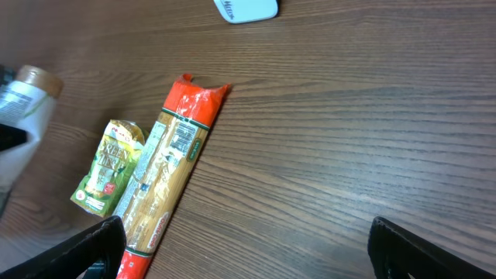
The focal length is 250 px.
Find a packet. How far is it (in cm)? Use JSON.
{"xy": [101, 189], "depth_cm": 34.4}
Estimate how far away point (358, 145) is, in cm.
26.7
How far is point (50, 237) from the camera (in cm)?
43.6
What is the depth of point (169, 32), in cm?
45.4
